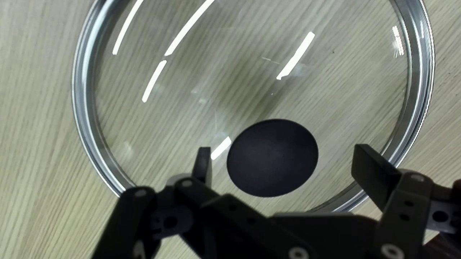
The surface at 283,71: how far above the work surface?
0.000 metres
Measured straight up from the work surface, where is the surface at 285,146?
0.073 metres
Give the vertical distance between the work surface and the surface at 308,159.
0.073 metres
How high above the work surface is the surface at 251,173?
0.075 metres
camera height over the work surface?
0.204 metres
